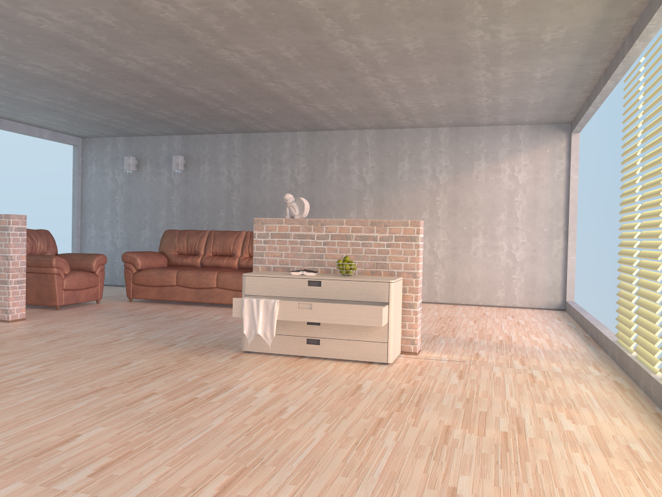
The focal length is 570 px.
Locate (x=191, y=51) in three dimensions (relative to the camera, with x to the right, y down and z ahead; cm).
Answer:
(-119, -169, 491)

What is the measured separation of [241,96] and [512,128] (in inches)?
145

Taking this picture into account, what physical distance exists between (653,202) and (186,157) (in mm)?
7115

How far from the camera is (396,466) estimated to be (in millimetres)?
2296

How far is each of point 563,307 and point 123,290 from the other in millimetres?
6464

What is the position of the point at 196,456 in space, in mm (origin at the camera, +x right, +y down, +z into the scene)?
(-553, 853, 2354)

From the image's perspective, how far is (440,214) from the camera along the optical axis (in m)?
8.04

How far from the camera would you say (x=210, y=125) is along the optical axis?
8.24 m

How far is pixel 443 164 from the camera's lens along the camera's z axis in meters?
8.01

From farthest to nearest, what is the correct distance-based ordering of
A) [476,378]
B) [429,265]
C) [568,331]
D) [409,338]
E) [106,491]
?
[429,265] > [568,331] > [409,338] > [476,378] > [106,491]

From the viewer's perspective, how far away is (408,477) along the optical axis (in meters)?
2.19

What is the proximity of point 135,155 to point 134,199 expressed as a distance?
2.36 feet

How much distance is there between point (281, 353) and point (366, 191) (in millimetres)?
4402

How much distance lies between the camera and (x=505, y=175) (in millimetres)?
7791

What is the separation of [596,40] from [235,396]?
3742 millimetres

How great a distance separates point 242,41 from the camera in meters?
4.63

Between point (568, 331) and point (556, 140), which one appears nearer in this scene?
point (568, 331)

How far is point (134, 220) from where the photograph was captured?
9.41 meters

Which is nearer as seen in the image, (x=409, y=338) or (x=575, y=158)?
(x=409, y=338)

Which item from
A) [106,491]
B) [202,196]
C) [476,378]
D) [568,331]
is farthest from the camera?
[202,196]

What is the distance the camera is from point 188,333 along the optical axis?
5.22 metres

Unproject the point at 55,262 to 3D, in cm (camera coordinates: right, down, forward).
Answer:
(-309, 16, 644)

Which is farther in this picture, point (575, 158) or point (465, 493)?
point (575, 158)
